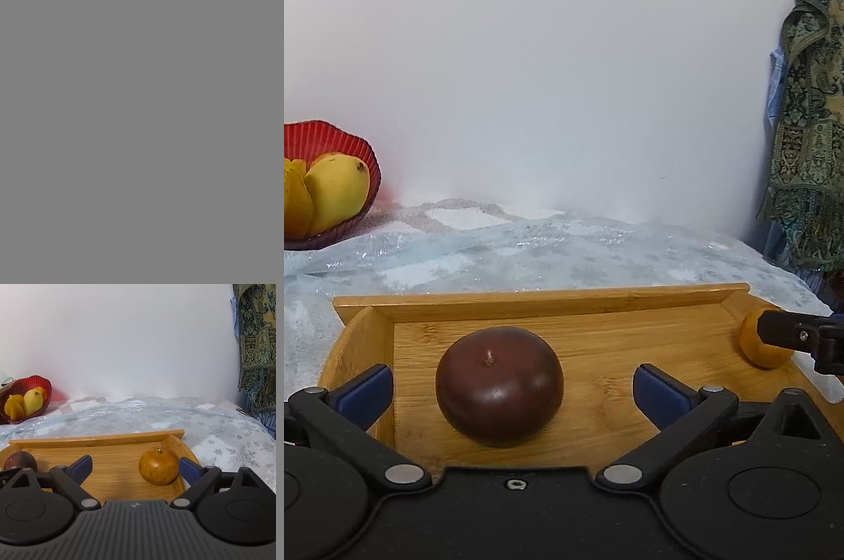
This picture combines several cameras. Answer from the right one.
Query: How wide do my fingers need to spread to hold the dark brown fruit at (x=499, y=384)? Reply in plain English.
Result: 6.4 cm wide.
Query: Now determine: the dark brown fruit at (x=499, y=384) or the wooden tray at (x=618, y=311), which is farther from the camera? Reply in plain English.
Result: The wooden tray is more distant.
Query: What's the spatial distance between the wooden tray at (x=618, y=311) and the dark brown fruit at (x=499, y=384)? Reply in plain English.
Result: Estimated: 16.2 cm.
